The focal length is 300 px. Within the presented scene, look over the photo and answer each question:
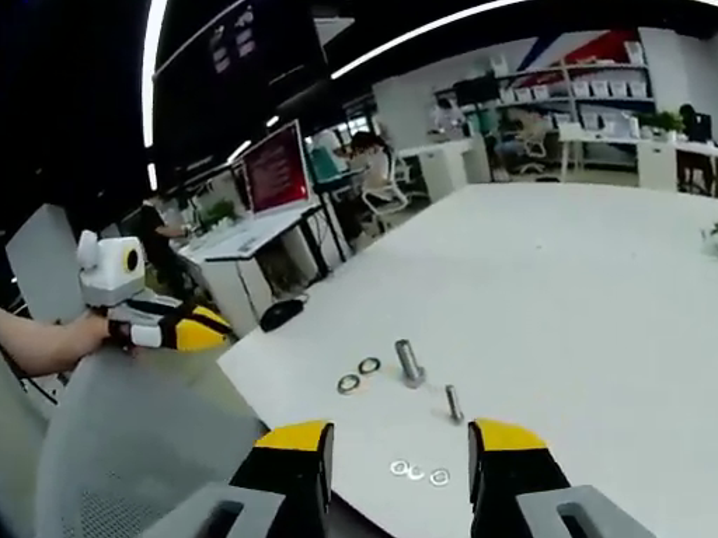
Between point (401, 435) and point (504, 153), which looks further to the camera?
point (504, 153)

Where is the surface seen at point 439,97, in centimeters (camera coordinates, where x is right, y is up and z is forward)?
(149.4, 345.7, 505.6)

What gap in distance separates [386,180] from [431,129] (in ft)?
12.38

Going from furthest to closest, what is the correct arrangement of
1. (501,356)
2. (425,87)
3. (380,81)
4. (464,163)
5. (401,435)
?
(380,81) > (425,87) > (464,163) > (501,356) > (401,435)

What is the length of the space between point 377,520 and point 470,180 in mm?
4203

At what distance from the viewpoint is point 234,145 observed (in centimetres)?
484.9

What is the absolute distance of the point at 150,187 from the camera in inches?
175.81

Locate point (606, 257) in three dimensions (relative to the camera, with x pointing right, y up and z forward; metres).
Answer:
(0.485, 0.036, 0.439)

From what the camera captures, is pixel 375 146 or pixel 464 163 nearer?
pixel 375 146

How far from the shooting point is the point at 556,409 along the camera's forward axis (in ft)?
0.80

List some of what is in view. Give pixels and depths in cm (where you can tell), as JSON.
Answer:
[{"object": "steel stud", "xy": [410, 362], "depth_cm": 34.6}, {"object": "thinner bolt", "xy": [453, 404], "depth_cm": 27.4}, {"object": "grey mesh chair", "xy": [126, 477]}]

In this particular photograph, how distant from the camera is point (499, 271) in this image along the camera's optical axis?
0.54m

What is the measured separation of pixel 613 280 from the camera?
376 mm

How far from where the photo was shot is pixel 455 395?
0.27 metres

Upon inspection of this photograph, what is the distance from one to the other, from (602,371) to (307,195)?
2.470 feet

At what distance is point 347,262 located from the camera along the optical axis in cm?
83.9

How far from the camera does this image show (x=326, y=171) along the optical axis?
7.071ft

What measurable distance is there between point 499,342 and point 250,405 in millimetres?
403
